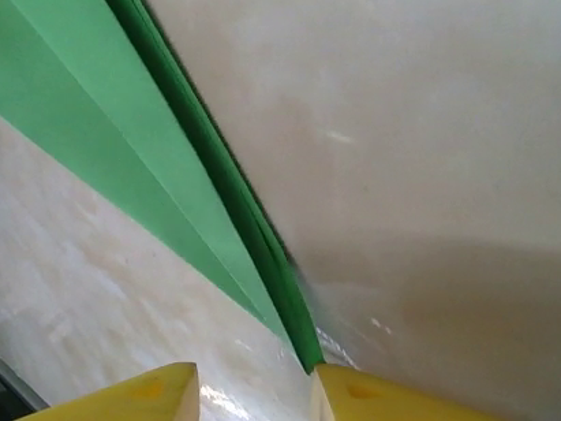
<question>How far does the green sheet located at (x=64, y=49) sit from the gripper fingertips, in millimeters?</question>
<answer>83 mm</answer>
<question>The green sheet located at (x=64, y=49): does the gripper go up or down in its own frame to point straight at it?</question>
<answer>up</answer>
